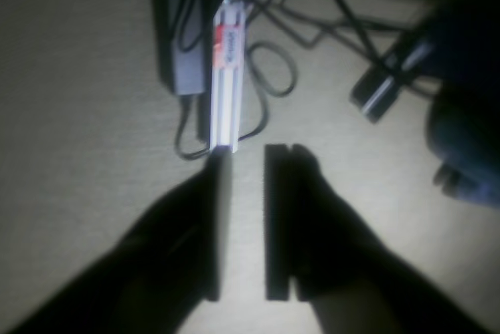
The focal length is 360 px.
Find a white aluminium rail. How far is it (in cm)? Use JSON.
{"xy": [228, 88], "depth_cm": 70.3}
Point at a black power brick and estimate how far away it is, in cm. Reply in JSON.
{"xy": [182, 30], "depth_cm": 62.8}
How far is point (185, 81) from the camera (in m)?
0.668
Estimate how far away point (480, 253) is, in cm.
145.7
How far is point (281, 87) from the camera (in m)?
0.783
